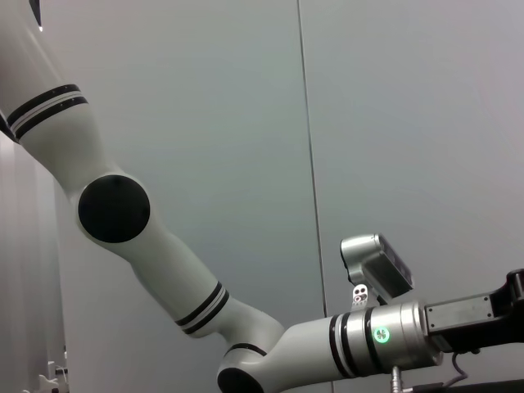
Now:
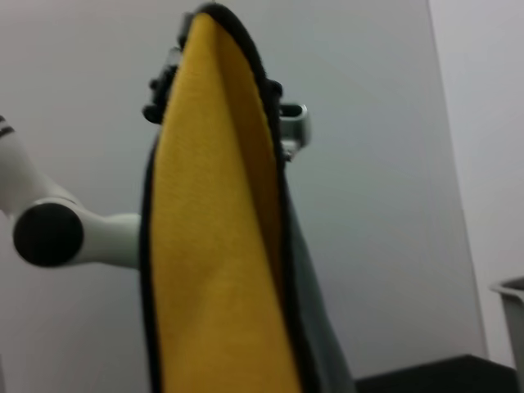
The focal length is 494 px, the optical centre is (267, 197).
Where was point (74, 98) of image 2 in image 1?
[151, 72]
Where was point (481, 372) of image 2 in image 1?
out of view
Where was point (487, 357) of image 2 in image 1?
out of view
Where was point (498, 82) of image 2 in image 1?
out of view
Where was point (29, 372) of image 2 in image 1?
[88, 337]
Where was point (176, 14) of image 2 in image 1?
out of view
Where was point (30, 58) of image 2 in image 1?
[112, 29]
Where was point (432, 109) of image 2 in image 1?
out of view
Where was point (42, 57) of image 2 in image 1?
[123, 29]
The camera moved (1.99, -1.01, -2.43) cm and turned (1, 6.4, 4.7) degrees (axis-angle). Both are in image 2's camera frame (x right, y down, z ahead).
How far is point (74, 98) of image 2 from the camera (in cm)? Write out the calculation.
Same point in image 1: (151, 72)
Lens distortion: small
Without the rotation = (151, 72) rotated by (-1, -6.4, -4.7) degrees = (82, 89)
Parallax in y = 89 - 98 = -9 px, too small to triangulate
Estimated depth: about 80.6 cm
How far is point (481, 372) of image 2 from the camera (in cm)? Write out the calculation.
Same point in image 1: out of view, so can't triangulate
Estimated depth: about 75.1 cm
